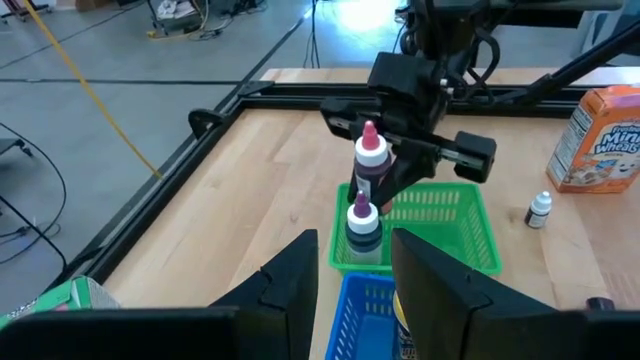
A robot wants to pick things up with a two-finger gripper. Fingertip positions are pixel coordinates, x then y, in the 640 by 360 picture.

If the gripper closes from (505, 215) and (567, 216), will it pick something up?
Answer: Yes

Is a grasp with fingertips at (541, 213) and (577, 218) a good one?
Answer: No

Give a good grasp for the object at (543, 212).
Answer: [[518, 217], [553, 215]]

